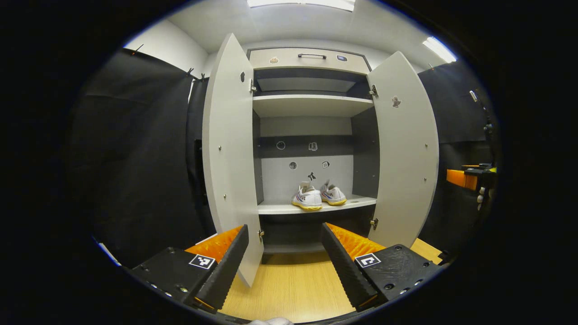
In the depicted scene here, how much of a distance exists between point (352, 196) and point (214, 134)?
673 mm

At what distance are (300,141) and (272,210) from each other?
0.422m

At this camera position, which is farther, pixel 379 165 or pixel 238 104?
pixel 379 165

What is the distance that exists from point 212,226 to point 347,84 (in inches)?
57.08

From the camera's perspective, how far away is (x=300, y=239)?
0.537 m

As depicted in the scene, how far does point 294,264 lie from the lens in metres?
0.493

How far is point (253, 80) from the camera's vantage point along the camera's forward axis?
46.6 cm

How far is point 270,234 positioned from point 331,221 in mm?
316

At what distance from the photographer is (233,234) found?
0.124 m

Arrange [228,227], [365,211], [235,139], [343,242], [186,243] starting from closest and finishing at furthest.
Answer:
[343,242] → [228,227] → [235,139] → [365,211] → [186,243]

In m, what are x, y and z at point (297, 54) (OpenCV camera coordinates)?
(0.045, -0.551, 0.462)

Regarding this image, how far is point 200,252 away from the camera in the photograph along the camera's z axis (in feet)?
0.254

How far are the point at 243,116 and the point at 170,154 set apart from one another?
719 mm

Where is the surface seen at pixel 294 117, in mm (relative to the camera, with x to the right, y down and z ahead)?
(37, -282, 722)

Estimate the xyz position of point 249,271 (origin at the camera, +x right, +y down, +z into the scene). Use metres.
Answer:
(-0.109, 0.347, 0.292)

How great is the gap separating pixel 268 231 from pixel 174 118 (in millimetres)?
1006

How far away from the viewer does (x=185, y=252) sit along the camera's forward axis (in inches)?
2.60

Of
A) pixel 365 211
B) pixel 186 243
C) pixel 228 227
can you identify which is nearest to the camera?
pixel 228 227

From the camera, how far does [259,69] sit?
47.2cm

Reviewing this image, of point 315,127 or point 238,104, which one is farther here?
point 315,127

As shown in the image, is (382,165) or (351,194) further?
(351,194)

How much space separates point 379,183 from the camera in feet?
1.586

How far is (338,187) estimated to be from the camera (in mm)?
764
